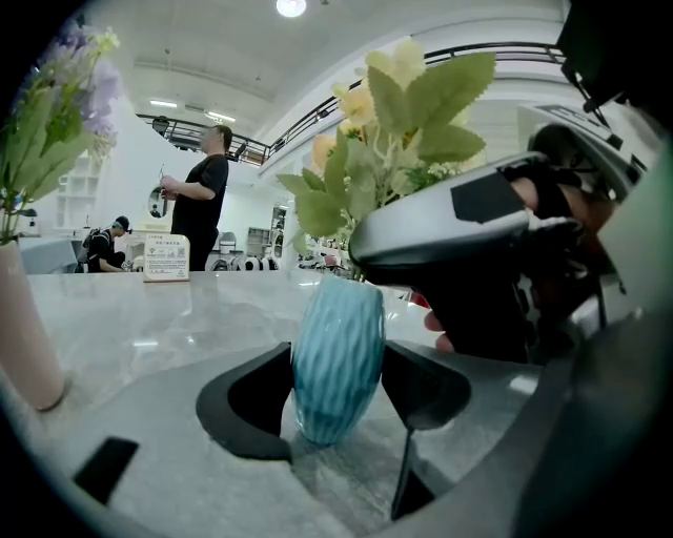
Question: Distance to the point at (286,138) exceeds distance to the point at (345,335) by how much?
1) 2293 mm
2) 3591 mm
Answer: 2

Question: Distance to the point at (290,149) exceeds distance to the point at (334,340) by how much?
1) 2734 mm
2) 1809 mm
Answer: 1

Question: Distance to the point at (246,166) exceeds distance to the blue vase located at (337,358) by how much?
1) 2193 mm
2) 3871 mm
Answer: 2

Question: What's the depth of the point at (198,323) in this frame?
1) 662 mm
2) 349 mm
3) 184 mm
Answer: 3

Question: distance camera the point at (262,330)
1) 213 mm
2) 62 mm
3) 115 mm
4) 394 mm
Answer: 1

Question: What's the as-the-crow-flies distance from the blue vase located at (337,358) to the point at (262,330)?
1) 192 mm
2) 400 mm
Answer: 1

